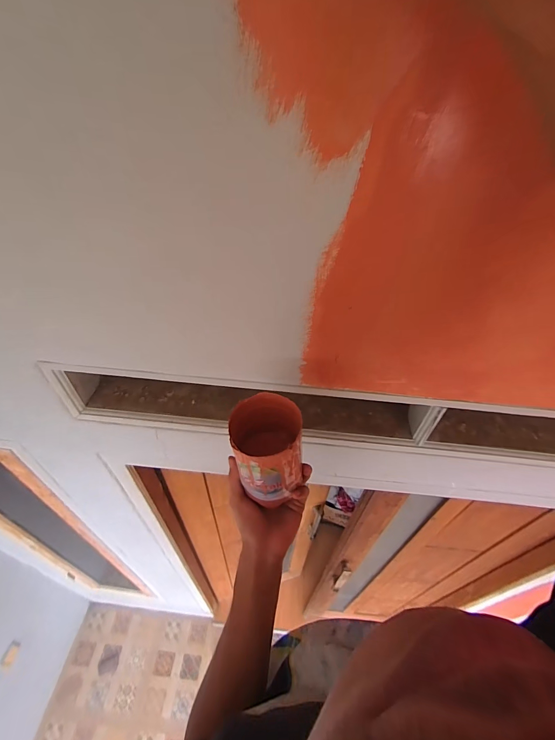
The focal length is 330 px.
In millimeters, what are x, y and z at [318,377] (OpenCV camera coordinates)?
(60, 11, 488)

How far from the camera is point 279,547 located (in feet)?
1.400

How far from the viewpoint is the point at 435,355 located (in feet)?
1.438

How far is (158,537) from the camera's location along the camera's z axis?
43.18 inches

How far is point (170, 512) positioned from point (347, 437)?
2.443 feet

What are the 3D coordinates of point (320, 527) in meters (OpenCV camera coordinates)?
(0.315, 1.146, 2.389)

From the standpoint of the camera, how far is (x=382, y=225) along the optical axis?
1.070 feet

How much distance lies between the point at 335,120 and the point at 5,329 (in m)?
0.548

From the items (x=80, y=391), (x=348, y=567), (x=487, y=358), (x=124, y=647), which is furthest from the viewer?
(x=124, y=647)

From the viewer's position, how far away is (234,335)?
64.5 cm

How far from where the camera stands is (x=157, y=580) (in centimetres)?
180.9

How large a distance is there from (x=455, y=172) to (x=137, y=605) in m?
2.478

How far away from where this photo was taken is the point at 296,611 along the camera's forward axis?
87.41 inches

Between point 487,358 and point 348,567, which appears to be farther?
point 348,567

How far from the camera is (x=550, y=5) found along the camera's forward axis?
13.8 cm

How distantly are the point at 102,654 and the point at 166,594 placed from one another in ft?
2.375

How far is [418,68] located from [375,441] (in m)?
0.511

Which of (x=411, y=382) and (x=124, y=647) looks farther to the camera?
(x=124, y=647)

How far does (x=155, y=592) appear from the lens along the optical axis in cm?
183.4

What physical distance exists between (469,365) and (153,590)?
6.785 ft

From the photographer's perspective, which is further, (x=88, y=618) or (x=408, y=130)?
(x=88, y=618)

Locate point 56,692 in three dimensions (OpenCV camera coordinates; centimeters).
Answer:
(-126.2, 184.8, 187.9)

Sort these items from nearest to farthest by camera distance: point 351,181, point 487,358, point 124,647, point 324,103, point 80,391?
point 324,103 → point 351,181 → point 487,358 → point 80,391 → point 124,647
